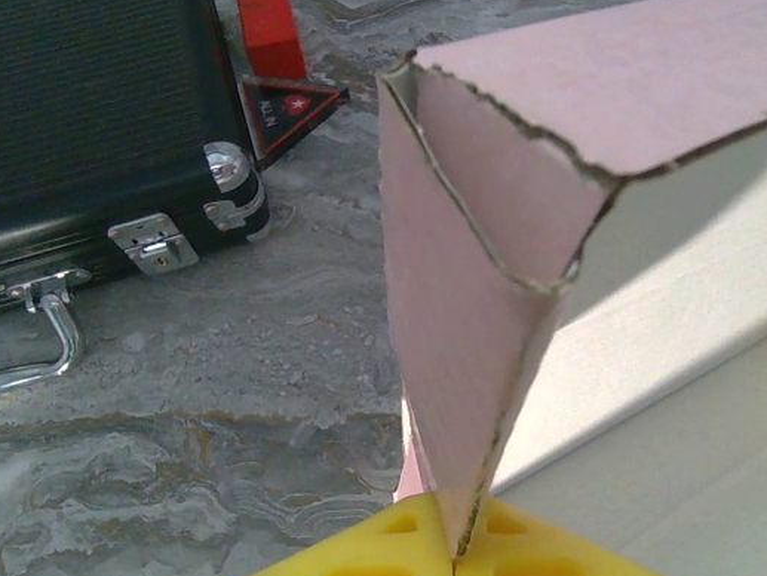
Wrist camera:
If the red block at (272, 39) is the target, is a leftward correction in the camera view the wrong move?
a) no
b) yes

a) no

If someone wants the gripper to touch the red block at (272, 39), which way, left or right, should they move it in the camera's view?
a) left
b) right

a) left

